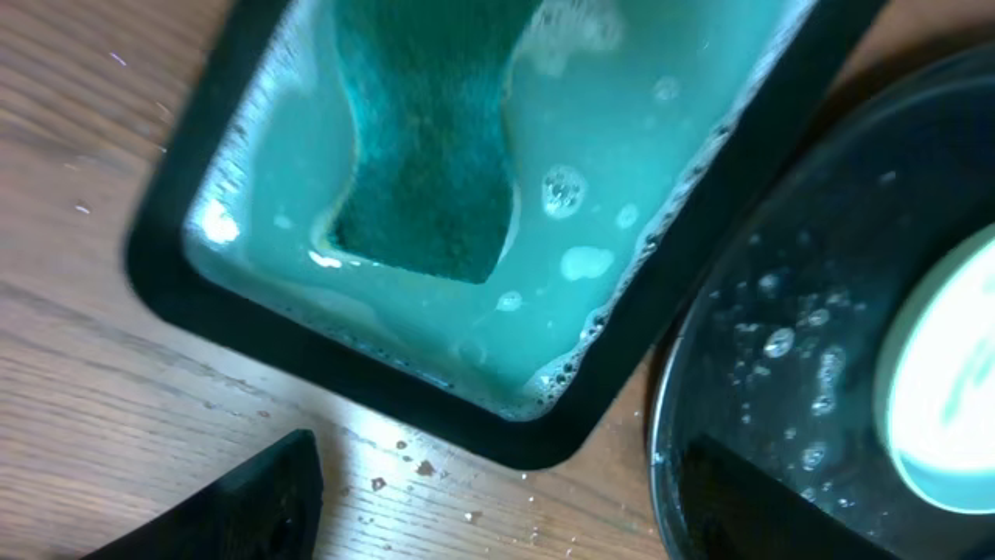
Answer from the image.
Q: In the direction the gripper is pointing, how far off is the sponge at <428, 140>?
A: 0.115 m from the fingertips.
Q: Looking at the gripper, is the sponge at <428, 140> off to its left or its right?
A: Left.
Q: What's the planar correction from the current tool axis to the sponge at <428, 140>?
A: Shift 0.026 m left and 0.037 m up.
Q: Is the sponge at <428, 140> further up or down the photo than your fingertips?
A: In the photo, the sponge at <428, 140> appears further up.
